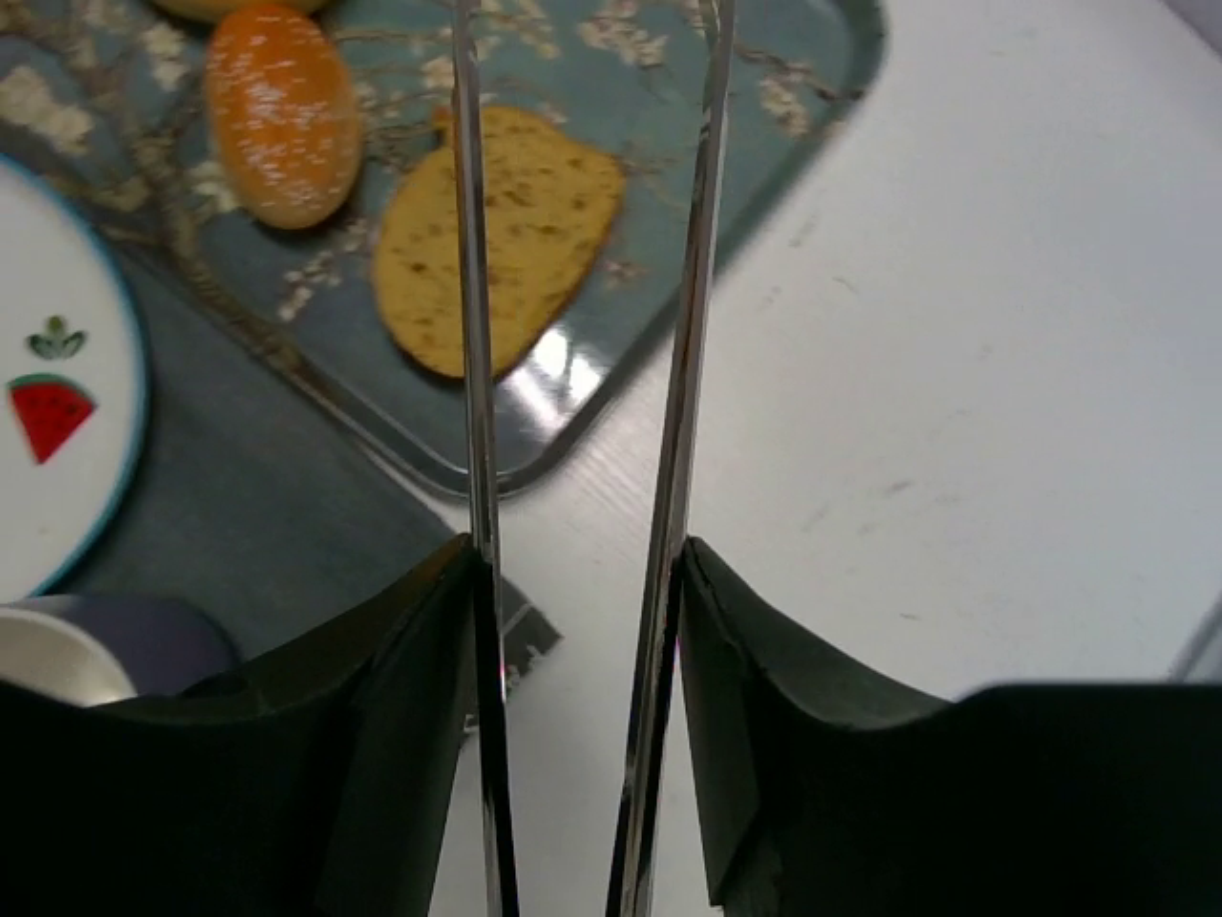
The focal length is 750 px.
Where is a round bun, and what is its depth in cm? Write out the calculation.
Pixel: (277, 81)
Endpoints: (213, 131), (355, 99)
Span in the image = √((355 − 213)² + (131 − 99)²) = 146 px
Actual span ≈ 5.4 cm
Distance = focal length × actual span / span in the image = 750 × 5.4 / 146 = 27.7 cm
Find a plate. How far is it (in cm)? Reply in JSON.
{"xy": [73, 392], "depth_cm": 29.4}
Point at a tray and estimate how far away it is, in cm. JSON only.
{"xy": [613, 67], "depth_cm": 33.6}
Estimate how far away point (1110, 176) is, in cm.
37.2
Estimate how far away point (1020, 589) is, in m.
0.355
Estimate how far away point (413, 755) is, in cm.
9.6
